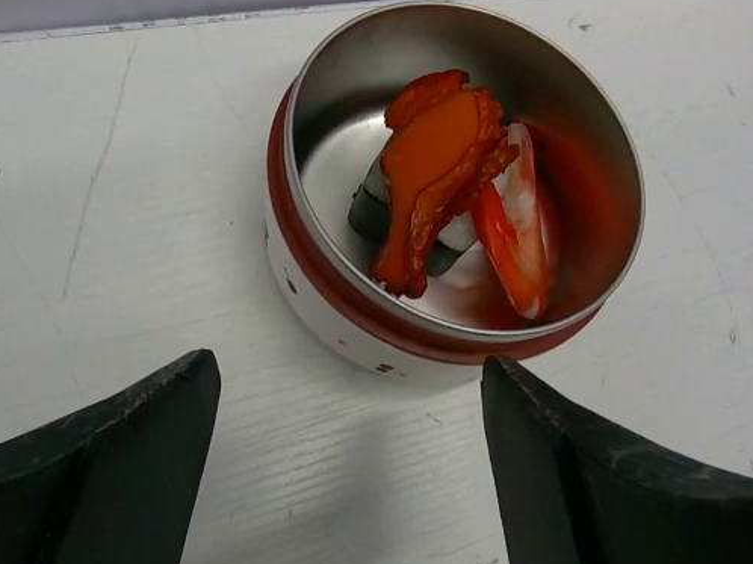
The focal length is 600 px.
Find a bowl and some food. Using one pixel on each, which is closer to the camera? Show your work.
Bowl: at (327, 136), depth ≈ 21.6 cm
Food: at (448, 150), depth ≈ 16.7 cm
Comparison: 16.7 < 21.6
Closer to the camera: food
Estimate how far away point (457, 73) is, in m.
0.18
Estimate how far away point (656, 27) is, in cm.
29.1
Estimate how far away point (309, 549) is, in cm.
17.8
